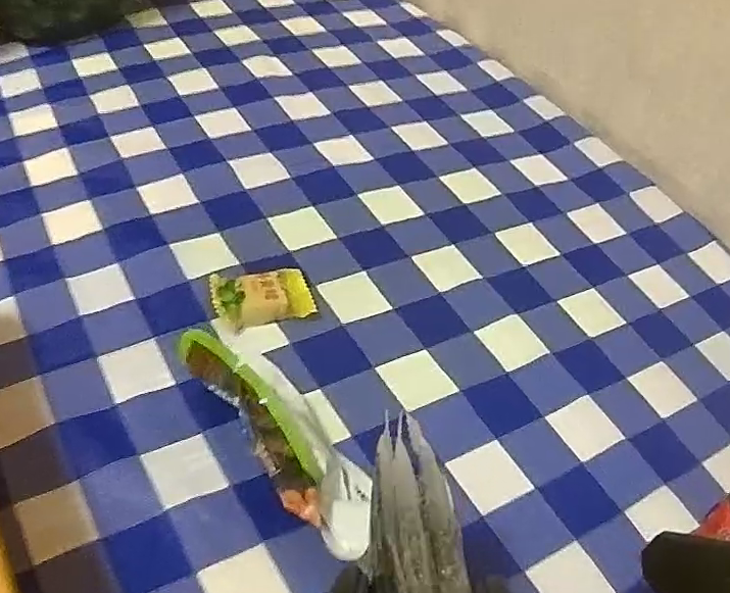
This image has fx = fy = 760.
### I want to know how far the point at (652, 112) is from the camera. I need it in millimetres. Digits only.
472

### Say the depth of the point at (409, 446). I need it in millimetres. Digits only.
169

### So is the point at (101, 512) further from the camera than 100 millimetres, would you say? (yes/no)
yes

